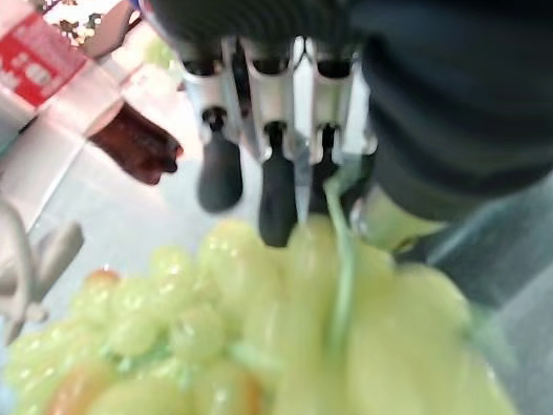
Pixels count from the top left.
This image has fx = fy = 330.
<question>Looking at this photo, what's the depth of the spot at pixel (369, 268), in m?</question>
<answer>~0.113 meters</answer>
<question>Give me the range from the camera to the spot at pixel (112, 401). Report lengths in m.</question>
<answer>~0.111 meters</answer>
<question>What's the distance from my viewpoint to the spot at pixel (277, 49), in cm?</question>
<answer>~9.8 centimeters</answer>
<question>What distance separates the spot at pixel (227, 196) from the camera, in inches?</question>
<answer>~4.8 inches</answer>
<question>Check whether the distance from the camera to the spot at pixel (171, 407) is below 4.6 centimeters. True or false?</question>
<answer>false</answer>
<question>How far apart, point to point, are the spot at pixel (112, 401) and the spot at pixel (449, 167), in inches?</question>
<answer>~4.9 inches</answer>
